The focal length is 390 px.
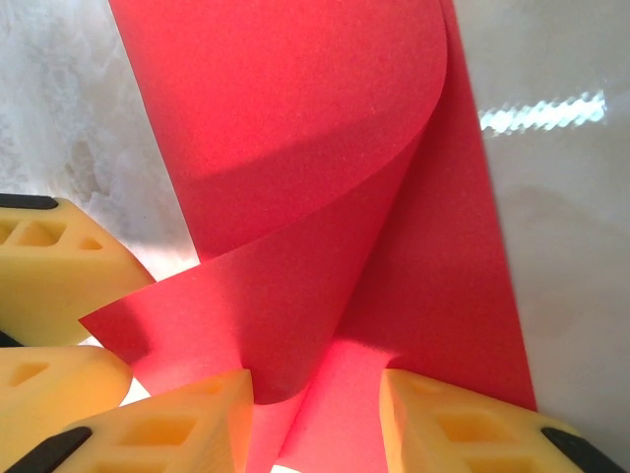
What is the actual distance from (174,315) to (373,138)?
0.193 ft

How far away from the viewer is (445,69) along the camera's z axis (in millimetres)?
61

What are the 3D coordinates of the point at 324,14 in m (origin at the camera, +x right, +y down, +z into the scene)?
(0.002, -0.041, 0.070)

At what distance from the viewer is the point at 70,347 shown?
0.090m

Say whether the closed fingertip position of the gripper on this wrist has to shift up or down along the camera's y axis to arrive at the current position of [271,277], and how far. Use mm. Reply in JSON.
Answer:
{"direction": "up", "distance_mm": 28}

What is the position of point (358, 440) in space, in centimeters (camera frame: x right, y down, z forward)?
(1.1, 5.2, 10.0)

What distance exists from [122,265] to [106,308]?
0.013 m

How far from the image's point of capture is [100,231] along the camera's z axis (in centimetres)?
10.8

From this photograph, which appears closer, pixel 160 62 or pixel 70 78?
pixel 160 62

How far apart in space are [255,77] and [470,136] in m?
0.047

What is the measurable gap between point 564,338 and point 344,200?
4.3 cm

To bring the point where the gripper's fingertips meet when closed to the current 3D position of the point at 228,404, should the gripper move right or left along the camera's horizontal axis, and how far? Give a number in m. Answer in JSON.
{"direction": "left", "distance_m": 0.017}

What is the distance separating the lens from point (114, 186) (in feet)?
0.510

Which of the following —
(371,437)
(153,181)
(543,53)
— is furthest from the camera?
(153,181)

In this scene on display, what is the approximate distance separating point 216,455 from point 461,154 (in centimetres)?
6.4

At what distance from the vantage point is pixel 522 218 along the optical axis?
0.061 m

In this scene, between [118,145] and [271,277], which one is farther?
[118,145]

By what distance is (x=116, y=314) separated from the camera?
0.093 meters

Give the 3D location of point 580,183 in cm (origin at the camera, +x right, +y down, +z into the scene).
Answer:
(3.8, -0.8, 5.5)

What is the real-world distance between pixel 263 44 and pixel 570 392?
8.7 cm

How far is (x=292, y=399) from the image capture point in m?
0.101

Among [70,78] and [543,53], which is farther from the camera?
[70,78]

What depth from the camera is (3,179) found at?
275 mm

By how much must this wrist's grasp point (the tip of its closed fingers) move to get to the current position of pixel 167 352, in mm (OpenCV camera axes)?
(-37, -8, 2)

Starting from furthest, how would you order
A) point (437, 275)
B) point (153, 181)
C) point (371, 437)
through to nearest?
1. point (153, 181)
2. point (371, 437)
3. point (437, 275)

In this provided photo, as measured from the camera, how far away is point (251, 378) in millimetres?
92

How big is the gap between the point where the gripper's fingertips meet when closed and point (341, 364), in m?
0.008
